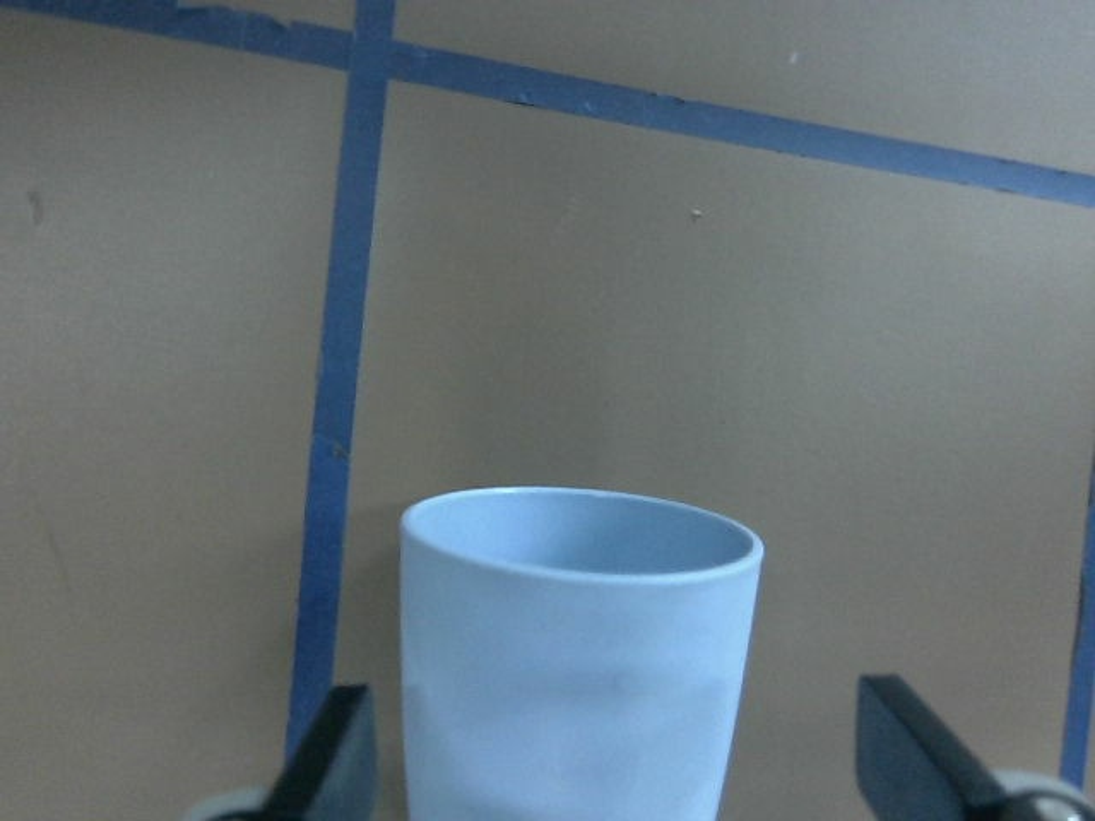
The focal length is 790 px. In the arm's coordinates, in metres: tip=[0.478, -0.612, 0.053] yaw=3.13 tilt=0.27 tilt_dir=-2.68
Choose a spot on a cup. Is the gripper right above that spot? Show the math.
Cup: pixel (579, 620)
Going straight down, the gripper lands at: (610, 699)
Error right in the picture ≈ -0.009 m
Error up in the picture ≈ 0.019 m
Picture right, in the arm's axes = (cos(yaw), sin(yaw)) = (cos(3.13), sin(3.13)) = (-1.000, 0.012)
Picture up, in the arm's axes = (-sin(yaw), cos(yaw)) = (-0.012, -1.000)
Move = error right * picture right + error up * picture up = -0.009 * (-1.000, 0.012) + 0.019 * (-0.012, -1.000) = (0.009, -0.019) m
Target = tip + move = (0.478, -0.612) + (0.009, -0.019) = (0.487, -0.631) m
Length of the move = sqrt(0.009^2 + (-0.019)^2) = 0.021 m
Lined up (within 0.02 m)? 0.021 >= 0.02, so no
